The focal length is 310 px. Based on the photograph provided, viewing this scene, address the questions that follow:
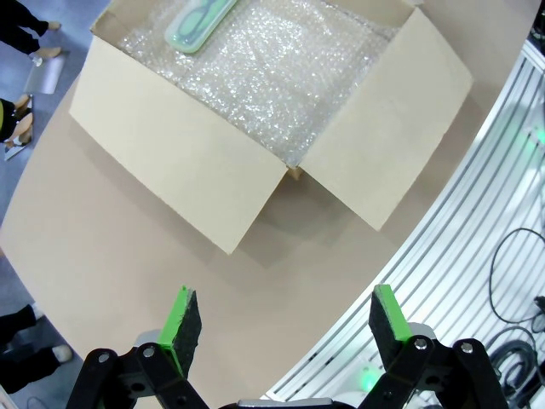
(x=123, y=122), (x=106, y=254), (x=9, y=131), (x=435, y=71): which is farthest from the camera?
(x=9, y=131)

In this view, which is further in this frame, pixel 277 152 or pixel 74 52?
pixel 74 52

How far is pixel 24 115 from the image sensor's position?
59.06 inches

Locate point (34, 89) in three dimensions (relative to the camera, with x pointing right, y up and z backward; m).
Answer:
(-1.616, 0.816, -1.535)

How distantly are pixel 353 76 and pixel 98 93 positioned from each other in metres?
0.352

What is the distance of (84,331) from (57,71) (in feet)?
6.143

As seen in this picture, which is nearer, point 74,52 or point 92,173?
point 92,173

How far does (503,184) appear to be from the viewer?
1.638 ft

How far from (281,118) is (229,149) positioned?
0.370 ft

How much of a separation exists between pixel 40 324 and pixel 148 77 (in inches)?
75.23

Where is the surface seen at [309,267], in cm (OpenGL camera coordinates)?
(4.9, -7.7, -40.2)

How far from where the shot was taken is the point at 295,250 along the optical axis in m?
0.405

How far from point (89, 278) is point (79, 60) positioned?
67.48 inches

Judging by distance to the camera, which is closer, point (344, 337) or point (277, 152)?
point (277, 152)

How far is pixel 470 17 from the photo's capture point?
0.369 metres

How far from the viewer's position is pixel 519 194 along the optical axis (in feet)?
1.622

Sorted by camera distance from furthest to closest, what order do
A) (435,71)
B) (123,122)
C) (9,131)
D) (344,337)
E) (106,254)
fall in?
(9,131), (344,337), (106,254), (123,122), (435,71)

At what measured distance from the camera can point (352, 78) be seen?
38.2cm

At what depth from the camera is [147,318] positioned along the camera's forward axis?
431mm

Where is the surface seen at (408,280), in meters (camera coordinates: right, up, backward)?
(0.253, -0.133, -0.526)

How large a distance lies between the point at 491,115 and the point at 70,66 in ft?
6.894

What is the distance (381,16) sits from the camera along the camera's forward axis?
1.125 feet

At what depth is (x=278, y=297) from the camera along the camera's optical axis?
1.334 feet
